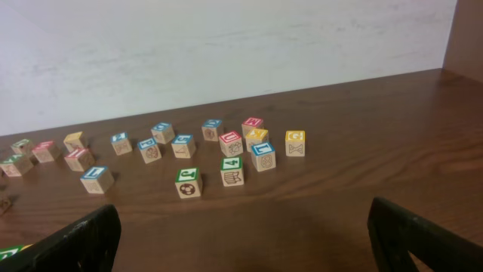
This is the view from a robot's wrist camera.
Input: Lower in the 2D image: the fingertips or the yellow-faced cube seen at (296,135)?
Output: the fingertips
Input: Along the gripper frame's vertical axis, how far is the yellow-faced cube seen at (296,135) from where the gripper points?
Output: down 9.2 cm
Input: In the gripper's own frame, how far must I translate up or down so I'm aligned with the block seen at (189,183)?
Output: down 12.7 cm
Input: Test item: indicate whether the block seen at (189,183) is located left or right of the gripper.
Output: left
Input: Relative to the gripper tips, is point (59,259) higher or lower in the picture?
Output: lower
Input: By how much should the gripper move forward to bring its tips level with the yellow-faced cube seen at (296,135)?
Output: 28.4 cm
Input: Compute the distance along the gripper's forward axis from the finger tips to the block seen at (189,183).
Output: 20.2 cm
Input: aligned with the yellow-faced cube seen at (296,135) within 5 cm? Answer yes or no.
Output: no
